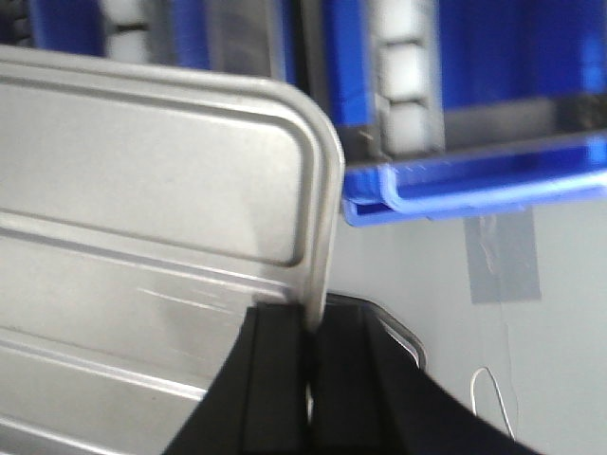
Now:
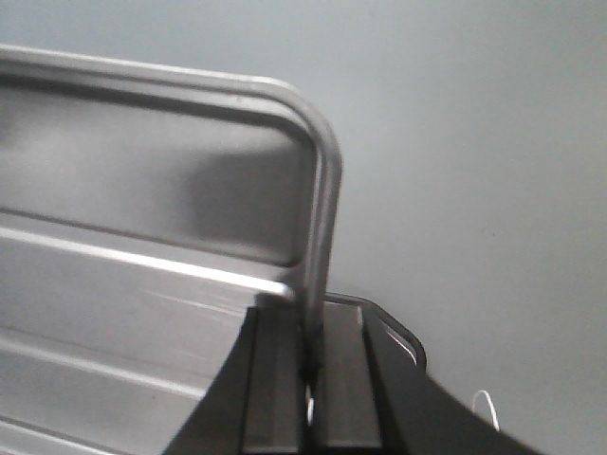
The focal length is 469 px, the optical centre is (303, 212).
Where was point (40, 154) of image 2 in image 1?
[28, 150]
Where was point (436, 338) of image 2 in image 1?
[438, 338]
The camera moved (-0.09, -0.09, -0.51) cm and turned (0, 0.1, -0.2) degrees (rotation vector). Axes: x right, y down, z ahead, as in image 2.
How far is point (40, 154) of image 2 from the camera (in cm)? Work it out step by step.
In image 1: (28, 150)
Lens distortion: small
With the camera's turn undone = (28, 150) rotated by (0, -0.1, 0.2) degrees = (27, 149)
Disparity in x = 27 - 40 = -13 px
Pixels from centre = 27 - 303 = -276 px
Depth = (focal length × move right - pixels from centre × move ahead) / disparity = (469 × (-0.09) - (-276) × (-0.51)) / (-13) = (-42.21 - 140.76) / (-13) = -182.97 / (-13) = 14.1 cm
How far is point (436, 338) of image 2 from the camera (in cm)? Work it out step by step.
In image 1: (438, 338)
Lens distortion: small
With the camera's turn undone = (438, 338) rotated by (0, -0.1, 0.2) degrees = (437, 338)
Disparity in x = 437 - 436 = 1 px, too small to triangulate
Depth by eye ≈ 96.3 cm
